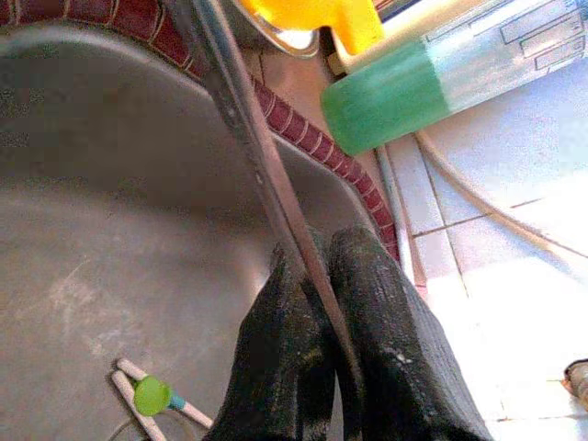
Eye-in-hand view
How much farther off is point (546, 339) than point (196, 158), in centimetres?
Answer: 10.5 centimetres
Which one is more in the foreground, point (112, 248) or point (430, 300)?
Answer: Point (112, 248)
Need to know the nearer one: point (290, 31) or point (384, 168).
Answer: Point (290, 31)
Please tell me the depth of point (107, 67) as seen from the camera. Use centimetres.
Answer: 14.3 centimetres
